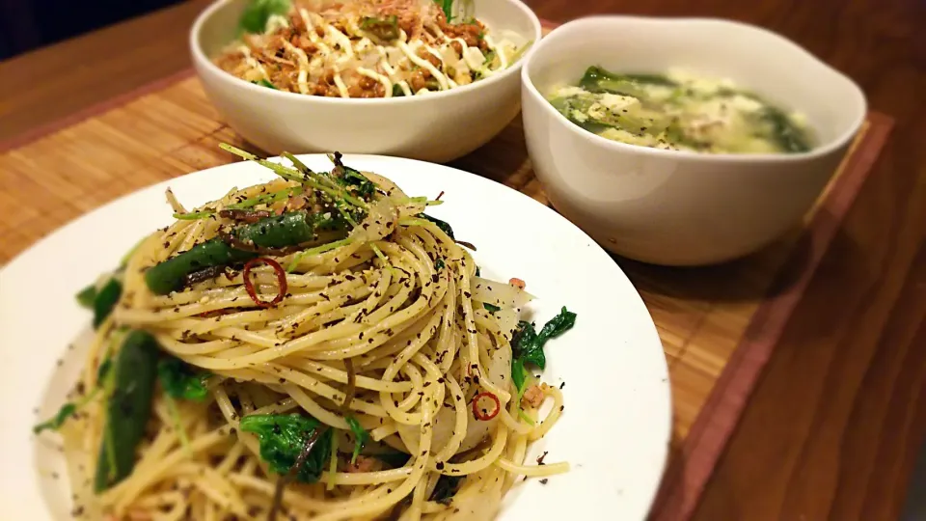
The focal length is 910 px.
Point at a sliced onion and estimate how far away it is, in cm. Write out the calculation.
Location: (499, 293)
Edge pixels: (470, 287), (532, 299)
Size in pixels = √((532 - 470)² + (299 - 287)²) = 63 px
True size ≈ 2.5 cm
Depth = focal length × true size / size in pixels = 910 × 2.5 / 63 = 36.1 cm
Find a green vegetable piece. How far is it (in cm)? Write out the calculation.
Location: (126, 407)
Edge pixels: (109, 486), (144, 332)
Size in pixels = √((144 - 109)² + (486 - 332)²) = 158 px
True size ≈ 4.2 cm
Depth = focal length × true size / size in pixels = 910 × 4.2 / 158 = 24.2 cm
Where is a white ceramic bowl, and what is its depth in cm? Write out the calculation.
Location: (683, 181)
Edge pixels: (527, 132), (848, 144)
Size in pixels = √((848 - 527)² + (144 - 132)²) = 321 px
True size ≈ 13.4 cm
Depth = focal length × true size / size in pixels = 910 × 13.4 / 321 = 38.0 cm
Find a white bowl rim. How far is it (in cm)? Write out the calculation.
Location: (689, 153)
Edge pixels: (524, 67), (862, 122)
Size in pixels = √((862 - 524)² + (122 - 67)²) = 342 px
True size ≈ 13.3 cm
Depth = focal length × true size / size in pixels = 910 × 13.3 / 342 = 35.4 cm
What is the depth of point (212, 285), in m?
0.286
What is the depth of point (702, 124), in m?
0.392
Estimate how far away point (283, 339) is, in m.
0.293
